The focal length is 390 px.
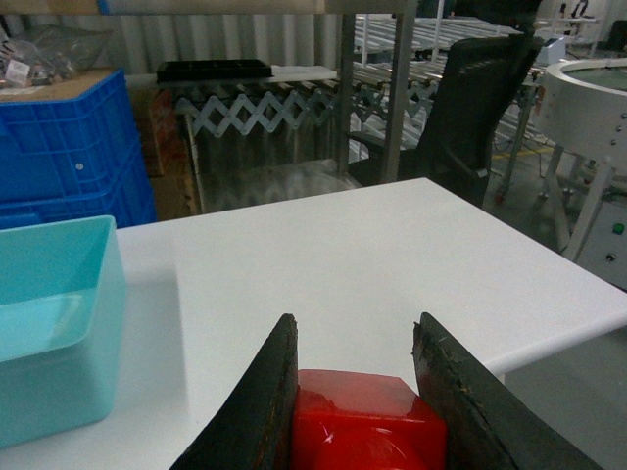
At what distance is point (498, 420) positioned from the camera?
6.5cm

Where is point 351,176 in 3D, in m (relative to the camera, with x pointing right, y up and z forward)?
(0.129, 0.274, 1.579)

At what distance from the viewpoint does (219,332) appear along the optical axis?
1.513 ft

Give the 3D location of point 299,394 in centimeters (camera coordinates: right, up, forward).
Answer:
(-0.4, -3.2, 8.5)

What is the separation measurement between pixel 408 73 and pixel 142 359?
0.999m

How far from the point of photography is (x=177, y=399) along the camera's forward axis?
384 millimetres

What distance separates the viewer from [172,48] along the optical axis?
197.5 centimetres

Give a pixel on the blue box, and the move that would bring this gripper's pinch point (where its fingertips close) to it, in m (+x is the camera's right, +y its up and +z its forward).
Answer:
(59, 322), offset (-0.317, -0.069, 0.366)

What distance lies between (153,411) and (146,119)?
868 mm

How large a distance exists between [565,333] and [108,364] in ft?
1.675

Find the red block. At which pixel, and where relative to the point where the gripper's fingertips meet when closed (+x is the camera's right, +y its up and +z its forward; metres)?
[358, 427], offset (-0.001, -0.012, -0.025)

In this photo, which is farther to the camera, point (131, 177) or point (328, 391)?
point (131, 177)

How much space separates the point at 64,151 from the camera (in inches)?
24.97

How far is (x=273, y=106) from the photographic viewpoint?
1.629 meters

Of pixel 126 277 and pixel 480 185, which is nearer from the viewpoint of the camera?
pixel 126 277

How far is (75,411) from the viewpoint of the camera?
13.46 inches

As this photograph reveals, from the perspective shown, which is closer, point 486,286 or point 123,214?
point 486,286

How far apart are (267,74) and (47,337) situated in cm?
148.5

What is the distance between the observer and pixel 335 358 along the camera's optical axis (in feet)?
1.412
